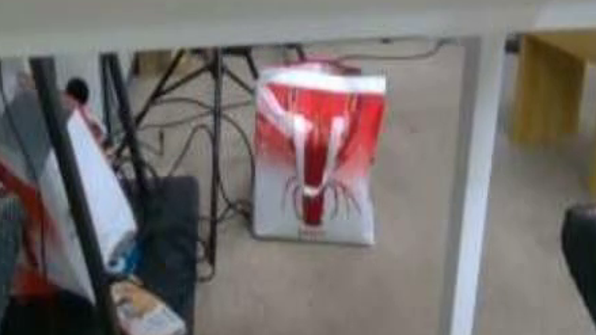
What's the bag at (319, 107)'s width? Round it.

0.3 metres

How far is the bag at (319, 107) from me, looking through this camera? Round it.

1.5 metres

